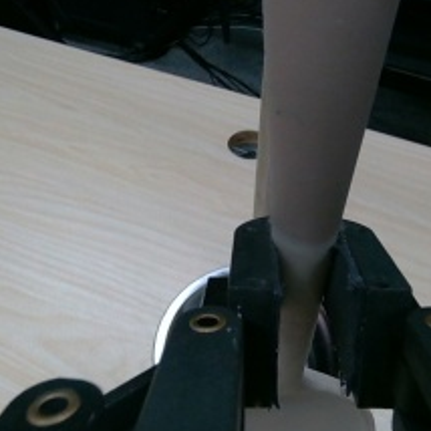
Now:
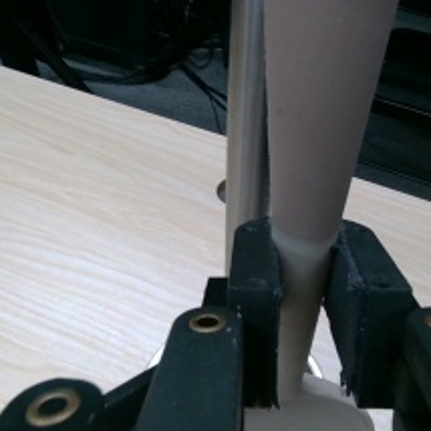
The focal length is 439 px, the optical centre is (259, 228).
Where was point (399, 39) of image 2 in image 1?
[405, 7]
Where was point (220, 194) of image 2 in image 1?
[232, 147]
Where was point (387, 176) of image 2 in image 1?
hidden
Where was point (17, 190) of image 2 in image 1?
[21, 146]
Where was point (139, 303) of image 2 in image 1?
[153, 253]
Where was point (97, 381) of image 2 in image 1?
[113, 330]
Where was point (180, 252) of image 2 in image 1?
[193, 204]
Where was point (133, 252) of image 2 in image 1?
[145, 205]
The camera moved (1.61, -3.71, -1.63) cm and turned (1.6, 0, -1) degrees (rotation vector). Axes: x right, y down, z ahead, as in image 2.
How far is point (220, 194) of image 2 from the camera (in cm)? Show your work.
Same point in image 1: (232, 147)
Lens distortion: small
Corrected for the turn = (232, 147) rotated by (-1.6, 0, 1) degrees = (233, 159)
Disparity in y = 159 − 194 = -35 px
Pixels from centre = 159 − 228 = -69 px
Depth = (focal length × move down − pixels from centre × move ahead) / disparity = (439 × (-3.71) − (-69) × (-1.63)) / (-35) = (-1628.69 − 112.47) / (-35) = -1741.16 / (-35) = 49.7 cm
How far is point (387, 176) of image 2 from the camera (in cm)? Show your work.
Same point in image 1: hidden, so can't triangulate
Estimated depth ≈ 149.3 cm
